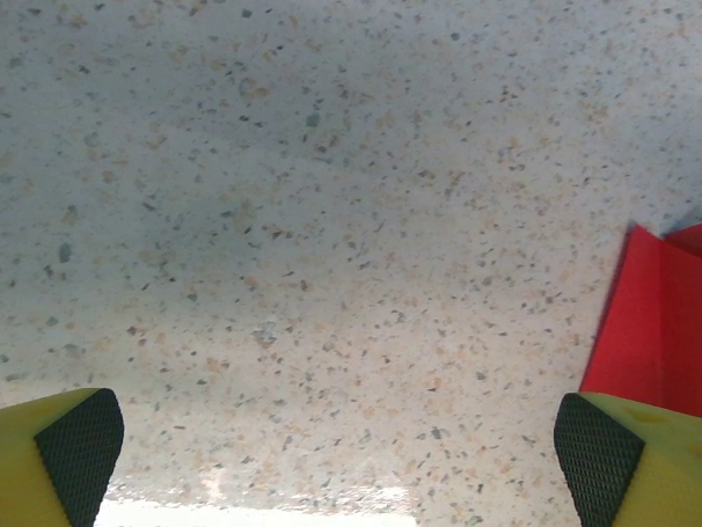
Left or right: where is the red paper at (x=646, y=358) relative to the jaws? Hmm, right.
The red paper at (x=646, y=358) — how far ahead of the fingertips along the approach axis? 0.082 meters from the fingertips.
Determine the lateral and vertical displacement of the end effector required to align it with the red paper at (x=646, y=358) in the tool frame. Move 0.131 meters right and 0.054 meters down.
